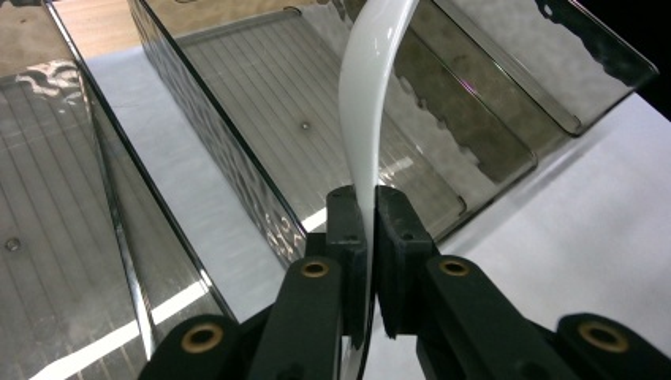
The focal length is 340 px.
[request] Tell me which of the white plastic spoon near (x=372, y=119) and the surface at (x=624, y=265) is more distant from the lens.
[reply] surface at (x=624, y=265)
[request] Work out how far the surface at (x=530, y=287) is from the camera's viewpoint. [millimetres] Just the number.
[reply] 257
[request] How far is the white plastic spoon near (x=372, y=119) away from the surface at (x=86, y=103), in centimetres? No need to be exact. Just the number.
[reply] 24
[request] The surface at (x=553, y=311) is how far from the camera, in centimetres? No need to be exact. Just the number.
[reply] 25
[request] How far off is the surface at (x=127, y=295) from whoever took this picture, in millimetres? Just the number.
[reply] 194
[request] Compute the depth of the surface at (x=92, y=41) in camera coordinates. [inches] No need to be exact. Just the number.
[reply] 11
